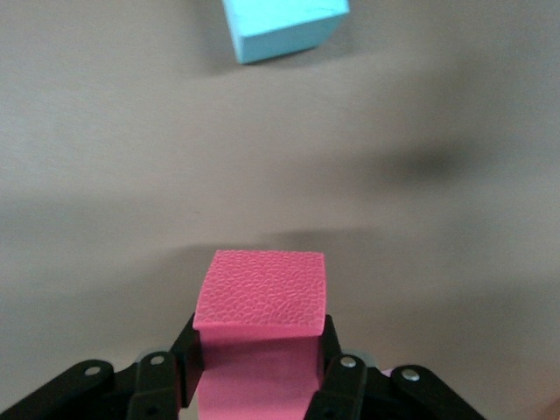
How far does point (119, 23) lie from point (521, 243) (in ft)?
1.15

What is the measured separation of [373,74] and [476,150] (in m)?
0.10

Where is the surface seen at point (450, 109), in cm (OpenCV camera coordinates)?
(12.7, -7.9, 25.6)

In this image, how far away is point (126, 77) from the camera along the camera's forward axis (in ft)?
0.73

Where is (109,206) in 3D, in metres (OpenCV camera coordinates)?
(-0.122, -0.005, 0.237)

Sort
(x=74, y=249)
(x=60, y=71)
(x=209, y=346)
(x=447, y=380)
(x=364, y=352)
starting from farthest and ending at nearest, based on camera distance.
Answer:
(x=447, y=380) → (x=364, y=352) → (x=74, y=249) → (x=60, y=71) → (x=209, y=346)

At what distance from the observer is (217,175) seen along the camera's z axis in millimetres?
243

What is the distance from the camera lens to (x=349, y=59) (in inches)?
9.37

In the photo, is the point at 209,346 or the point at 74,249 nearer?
the point at 209,346

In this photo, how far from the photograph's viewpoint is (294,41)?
0.664ft

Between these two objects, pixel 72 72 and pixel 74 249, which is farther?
pixel 74 249

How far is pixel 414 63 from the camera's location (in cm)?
24.5

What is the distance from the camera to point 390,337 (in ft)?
0.95

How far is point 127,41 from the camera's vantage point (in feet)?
0.71

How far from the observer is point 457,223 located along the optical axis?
27.6 centimetres

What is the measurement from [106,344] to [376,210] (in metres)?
0.23

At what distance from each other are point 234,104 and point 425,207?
16.7cm
